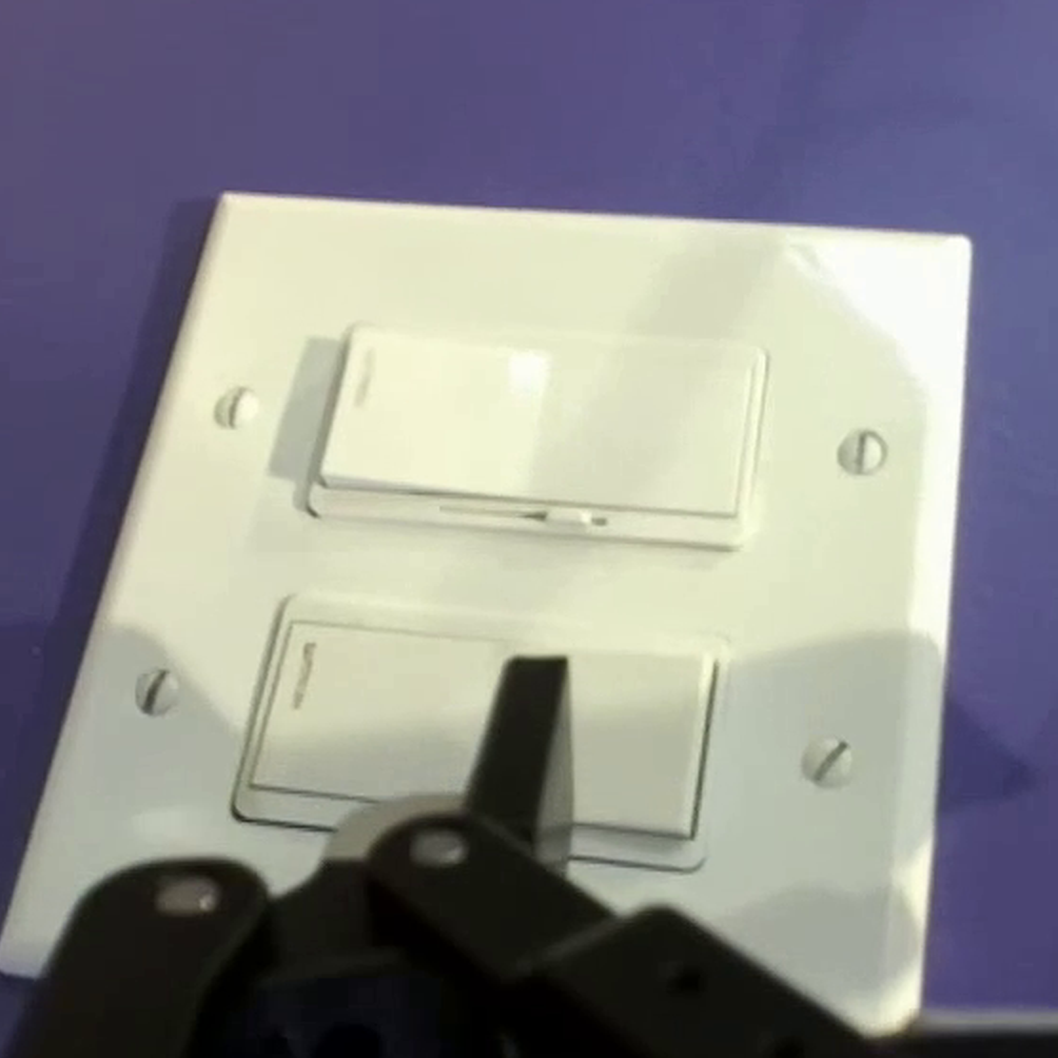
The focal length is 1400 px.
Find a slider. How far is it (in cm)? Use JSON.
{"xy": [577, 518], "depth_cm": 20.2}
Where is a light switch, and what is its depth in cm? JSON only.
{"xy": [400, 718], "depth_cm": 19.5}
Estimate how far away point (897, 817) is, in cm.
18.3
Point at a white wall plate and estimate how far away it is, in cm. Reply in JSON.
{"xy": [533, 579], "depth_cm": 20.1}
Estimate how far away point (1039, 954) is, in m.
0.181
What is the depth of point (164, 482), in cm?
21.4
